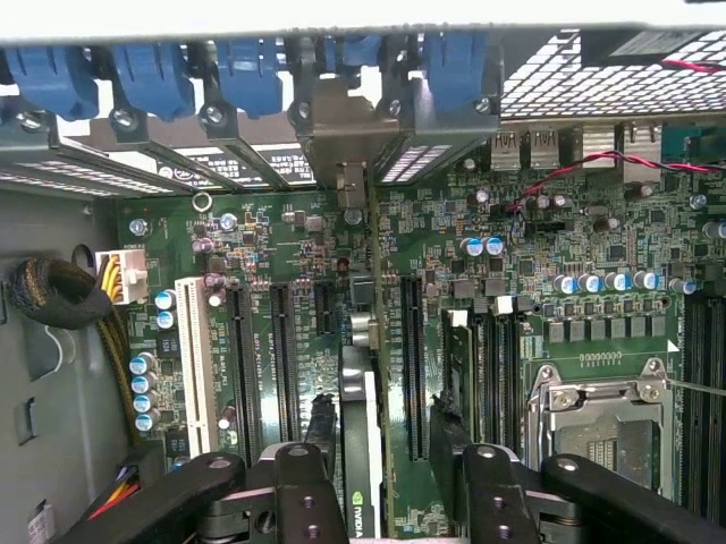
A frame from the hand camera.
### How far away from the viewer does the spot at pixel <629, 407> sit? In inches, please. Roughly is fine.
9 in

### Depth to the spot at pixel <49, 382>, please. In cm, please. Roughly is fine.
17 cm

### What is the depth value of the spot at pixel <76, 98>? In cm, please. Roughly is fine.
9 cm

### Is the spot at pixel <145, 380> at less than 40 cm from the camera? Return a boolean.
true

